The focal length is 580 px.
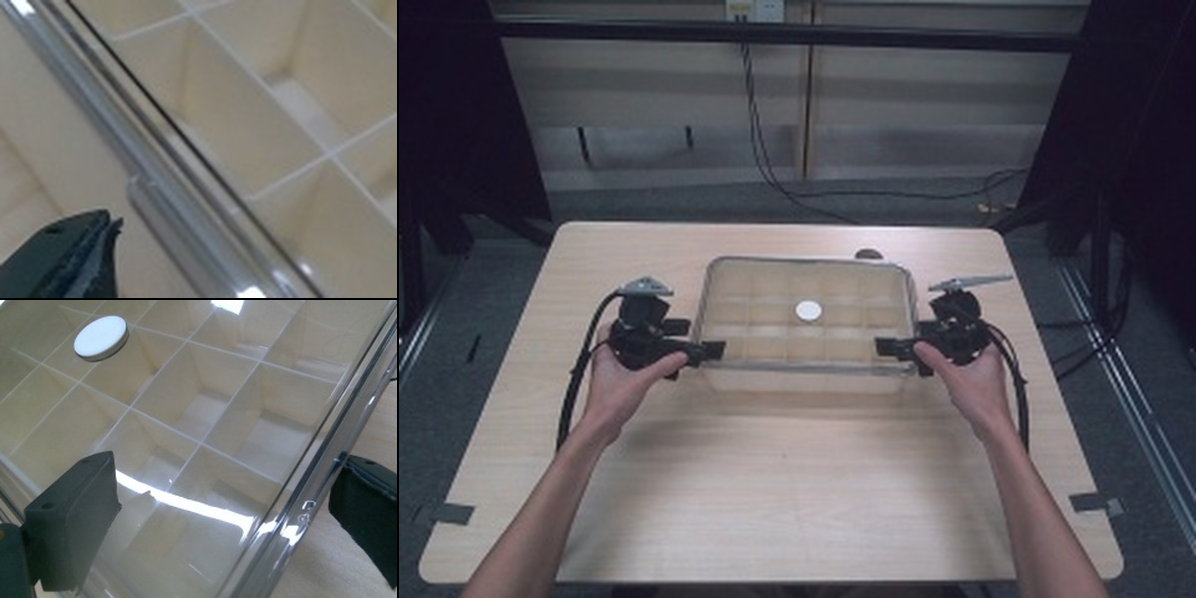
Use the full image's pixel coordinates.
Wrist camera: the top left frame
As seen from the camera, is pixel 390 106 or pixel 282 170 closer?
pixel 282 170

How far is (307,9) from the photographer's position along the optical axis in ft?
0.716

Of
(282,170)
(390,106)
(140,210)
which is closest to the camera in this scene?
(140,210)

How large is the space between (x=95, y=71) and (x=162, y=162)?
24mm

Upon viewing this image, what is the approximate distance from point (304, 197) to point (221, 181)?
0.064 metres

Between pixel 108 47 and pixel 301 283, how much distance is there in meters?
0.060

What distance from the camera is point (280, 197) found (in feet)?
0.498

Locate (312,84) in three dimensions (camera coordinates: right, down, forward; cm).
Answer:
(4.6, -2.5, 23.2)

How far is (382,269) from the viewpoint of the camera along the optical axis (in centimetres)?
15.5

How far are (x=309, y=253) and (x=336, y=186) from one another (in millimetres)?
31

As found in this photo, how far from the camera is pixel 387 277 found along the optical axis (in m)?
0.154

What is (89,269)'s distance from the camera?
3.40 inches

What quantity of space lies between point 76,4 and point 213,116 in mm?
78

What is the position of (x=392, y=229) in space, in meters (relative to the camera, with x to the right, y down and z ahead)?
(0.051, 0.021, 0.147)

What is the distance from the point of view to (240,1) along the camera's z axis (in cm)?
19.5

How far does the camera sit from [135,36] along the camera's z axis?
0.176 m

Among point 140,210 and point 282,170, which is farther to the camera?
point 282,170

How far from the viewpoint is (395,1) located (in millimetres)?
248

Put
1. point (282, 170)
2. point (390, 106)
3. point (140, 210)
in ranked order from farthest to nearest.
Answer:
1. point (390, 106)
2. point (282, 170)
3. point (140, 210)

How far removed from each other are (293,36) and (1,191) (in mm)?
120

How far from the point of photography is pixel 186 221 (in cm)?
9.9

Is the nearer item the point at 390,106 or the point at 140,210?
the point at 140,210

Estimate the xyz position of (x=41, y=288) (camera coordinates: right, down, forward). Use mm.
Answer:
(-19, 17, 73)
